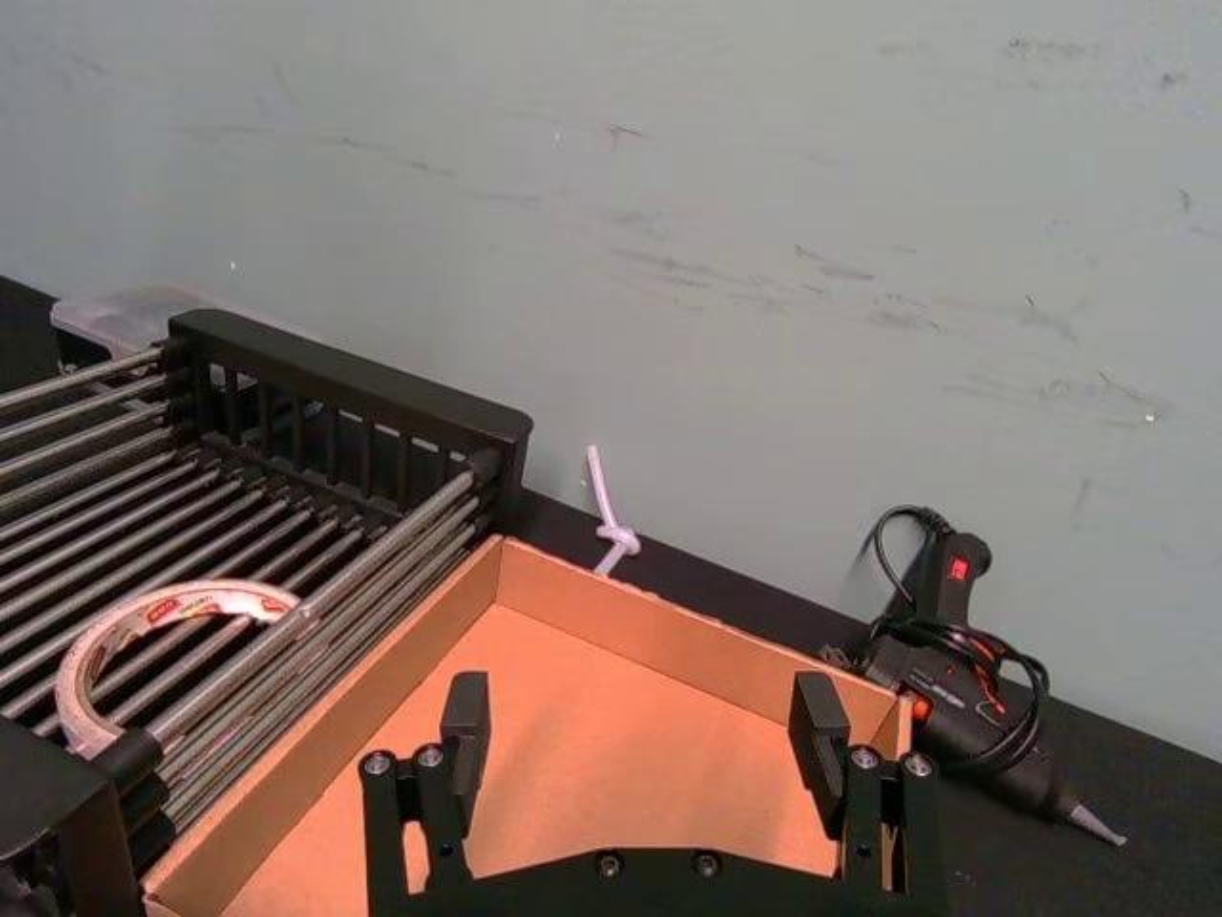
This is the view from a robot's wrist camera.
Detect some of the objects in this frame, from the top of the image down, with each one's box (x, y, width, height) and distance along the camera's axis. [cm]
1. clear plastic container: [52, 287, 267, 70]; 47.3 cm
2. black metal dish rack: [0, 309, 533, 608]; 42.6 cm
3. orange cardboard box: [145, 537, 766, 380]; 33.1 cm
4. white tape roll: [55, 579, 243, 179]; 25.4 cm

